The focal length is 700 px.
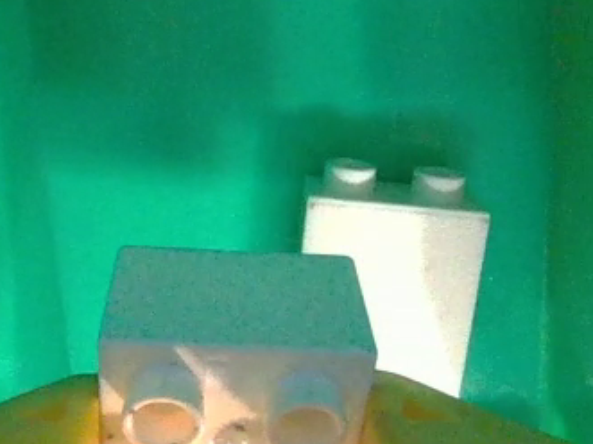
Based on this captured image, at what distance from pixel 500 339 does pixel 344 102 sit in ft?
0.189

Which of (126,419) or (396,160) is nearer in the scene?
(126,419)

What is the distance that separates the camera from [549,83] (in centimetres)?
12.9

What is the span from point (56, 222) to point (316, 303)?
2.68 inches

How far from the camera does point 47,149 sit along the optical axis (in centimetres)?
12.9

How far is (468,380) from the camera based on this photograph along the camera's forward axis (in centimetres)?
14.9

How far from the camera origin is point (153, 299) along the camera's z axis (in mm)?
87

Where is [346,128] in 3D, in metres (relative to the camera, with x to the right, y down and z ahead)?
(0.009, -0.018, 0.132)

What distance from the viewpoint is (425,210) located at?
123 mm

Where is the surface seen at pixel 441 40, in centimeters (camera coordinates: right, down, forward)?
(2.6, -3.3, 12.8)

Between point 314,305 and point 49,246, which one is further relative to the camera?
point 49,246

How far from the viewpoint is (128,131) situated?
130 mm

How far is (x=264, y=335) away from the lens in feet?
0.279

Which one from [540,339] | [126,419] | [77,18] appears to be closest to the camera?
[126,419]

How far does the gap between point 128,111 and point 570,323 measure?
91mm

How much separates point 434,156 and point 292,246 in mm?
32

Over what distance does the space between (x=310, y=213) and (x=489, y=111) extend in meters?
0.039

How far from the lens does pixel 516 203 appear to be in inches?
5.44

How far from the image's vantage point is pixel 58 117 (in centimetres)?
12.8

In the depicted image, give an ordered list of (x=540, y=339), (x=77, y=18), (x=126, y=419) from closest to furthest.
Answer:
(x=126, y=419) → (x=77, y=18) → (x=540, y=339)

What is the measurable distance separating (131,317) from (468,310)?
67 millimetres

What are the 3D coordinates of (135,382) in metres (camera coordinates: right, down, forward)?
(-0.019, 0.019, 0.083)
